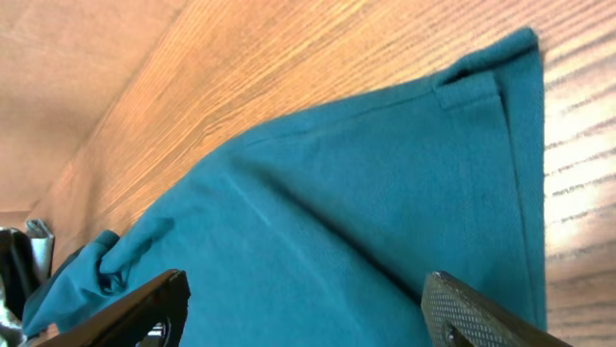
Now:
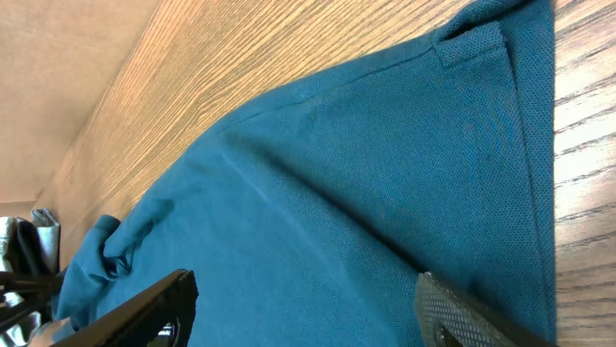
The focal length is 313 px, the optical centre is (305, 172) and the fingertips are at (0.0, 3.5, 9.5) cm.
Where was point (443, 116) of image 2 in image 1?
[441, 154]
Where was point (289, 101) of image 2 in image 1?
[294, 130]
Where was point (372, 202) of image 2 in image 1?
[371, 232]
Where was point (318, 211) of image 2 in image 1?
[319, 238]
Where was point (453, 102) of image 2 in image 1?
[451, 142]
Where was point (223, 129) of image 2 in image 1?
[228, 153]
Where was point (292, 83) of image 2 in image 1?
[297, 112]
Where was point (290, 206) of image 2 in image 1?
[292, 232]
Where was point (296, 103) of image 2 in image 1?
[301, 132]
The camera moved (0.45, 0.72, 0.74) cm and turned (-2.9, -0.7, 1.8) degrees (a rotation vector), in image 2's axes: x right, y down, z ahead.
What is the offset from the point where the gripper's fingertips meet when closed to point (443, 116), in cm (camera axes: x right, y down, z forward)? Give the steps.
In image 1: (441, 154)
Lens distortion: small
Without the rotation = (441, 154) rotated by (2.9, 0.7, -1.8) degrees = (445, 134)
Parallax in y = 134 - 116 = 18 px
Pixels from centre = 134 - 172 = -38 px
Depth = (focal length · move down - pixels from centre · move ahead) / parallax = (313 · 0.72 - (-38) · 0.74) / 18 = (225.36 - (-28.12)) / 18 = 253.48 / 18 = 14.1 cm
Right of the camera = (x - centre x) · depth / focal length = (443 - 305) · 14.1 / 313 = 6.2 cm
Down from the camera = (y - centre y) · depth / focal length = (116 - 172) · 14.1 / 313 = -2.5 cm
From the fingertips = (right, down, depth) - fingertips = (6.2, -2.5, 14.1) - (0.0, 3.5, 9.5) = (6.2, -6.0, 4.6) cm
Is that point where the fingertips would close? no
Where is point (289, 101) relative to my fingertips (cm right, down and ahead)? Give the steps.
In image 1: (294, 130)
Lens distortion: small
Without the rotation = (294, 130) rotated by (2.9, 0.7, -1.8) degrees = (296, 114)
Parallax in y = 114 - 101 = 13 px
Pixels from centre = 114 - 172 = -58 px
Depth = (focal length · move down - pixels from centre · move ahead) / parallax = (313 · 0.72 - (-58) · 0.74) / 13 = (225.36 - (-42.92)) / 13 = 268.28 / 13 = 20.6 cm
Right of the camera = (x - centre x) · depth / focal length = (289 - 305) · 20.6 / 313 = -1.1 cm
Down from the camera = (y - centre y) · depth / focal length = (101 - 172) · 20.6 / 313 = -4.7 cm
From the fingertips = (right, down, depth) - fingertips = (-1.1, -4.7, 20.6) - (0.0, 3.5, 9.5) = (-1.1, -8.2, 11.1) cm
Is that point where the fingertips would close? no
